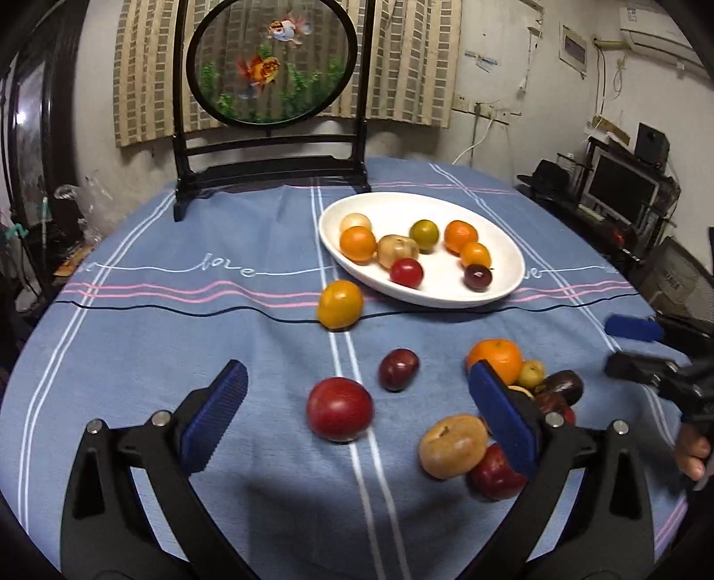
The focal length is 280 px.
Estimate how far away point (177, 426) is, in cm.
6.2
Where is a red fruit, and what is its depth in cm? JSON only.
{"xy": [339, 415], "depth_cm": 14.2}
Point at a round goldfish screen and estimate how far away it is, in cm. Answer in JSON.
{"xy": [270, 63], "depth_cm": 34.2}
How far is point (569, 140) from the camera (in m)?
1.069
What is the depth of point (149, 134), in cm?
75.1
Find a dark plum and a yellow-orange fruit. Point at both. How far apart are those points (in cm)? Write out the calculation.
Dark plum: at (398, 369), depth ~ 18.3 cm
Yellow-orange fruit: at (340, 304), depth ~ 22.5 cm
Offset across the image ~ 6.0 cm
Depth offset = 22.5 - 18.3 = 4.2 cm
Total distance = sqrt(offset across the image**2 + depth offset**2) = sqrt(6.0**2 + 4.2**2) = 7.3 cm
